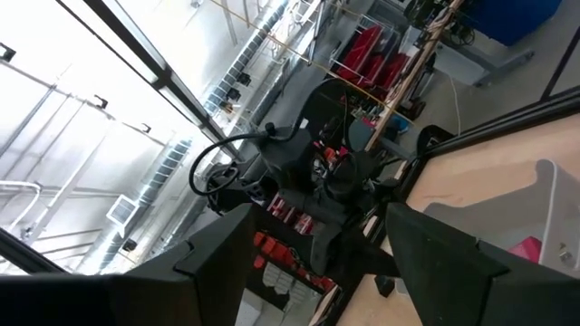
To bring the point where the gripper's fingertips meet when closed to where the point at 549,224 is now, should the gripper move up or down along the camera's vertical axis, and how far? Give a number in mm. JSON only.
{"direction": "down", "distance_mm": 25}

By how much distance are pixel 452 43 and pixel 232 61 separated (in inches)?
113.39

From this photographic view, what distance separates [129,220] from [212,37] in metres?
2.641

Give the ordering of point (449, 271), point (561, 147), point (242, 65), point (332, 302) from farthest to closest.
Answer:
point (242, 65) → point (332, 302) → point (561, 147) → point (449, 271)

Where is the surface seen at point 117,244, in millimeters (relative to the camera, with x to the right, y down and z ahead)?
(-2379, 1073, 3979)

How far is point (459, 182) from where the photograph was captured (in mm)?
543

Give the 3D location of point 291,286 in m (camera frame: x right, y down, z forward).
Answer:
(0.001, 1.189, 2.873)

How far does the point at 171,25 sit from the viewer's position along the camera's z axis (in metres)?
2.992

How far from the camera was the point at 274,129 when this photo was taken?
14.96 inches

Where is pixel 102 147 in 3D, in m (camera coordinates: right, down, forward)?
(-2.073, -0.203, 3.201)

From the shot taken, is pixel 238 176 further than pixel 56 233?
No

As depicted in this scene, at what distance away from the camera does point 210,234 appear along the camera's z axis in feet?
0.253

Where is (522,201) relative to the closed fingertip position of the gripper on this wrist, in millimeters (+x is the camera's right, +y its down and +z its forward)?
(239, 20, 204)

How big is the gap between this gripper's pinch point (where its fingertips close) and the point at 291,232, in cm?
59.0

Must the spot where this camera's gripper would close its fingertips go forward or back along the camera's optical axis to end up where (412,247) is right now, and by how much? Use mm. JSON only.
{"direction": "back", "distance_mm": 23}

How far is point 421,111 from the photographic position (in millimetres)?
4554

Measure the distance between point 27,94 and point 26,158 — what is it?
0.608m

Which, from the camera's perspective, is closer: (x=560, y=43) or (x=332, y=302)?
(x=332, y=302)

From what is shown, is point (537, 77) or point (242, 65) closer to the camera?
point (537, 77)

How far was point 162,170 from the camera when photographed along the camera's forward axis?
13.404 ft

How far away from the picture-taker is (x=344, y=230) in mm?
320

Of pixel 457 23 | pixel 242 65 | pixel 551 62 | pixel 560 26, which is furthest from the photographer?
pixel 242 65

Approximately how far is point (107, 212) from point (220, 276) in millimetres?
4598

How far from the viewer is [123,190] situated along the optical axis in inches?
158.03

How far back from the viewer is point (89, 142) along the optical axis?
3.057 meters

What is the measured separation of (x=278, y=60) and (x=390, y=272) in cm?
468.6

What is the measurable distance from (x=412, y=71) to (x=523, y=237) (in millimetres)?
2468
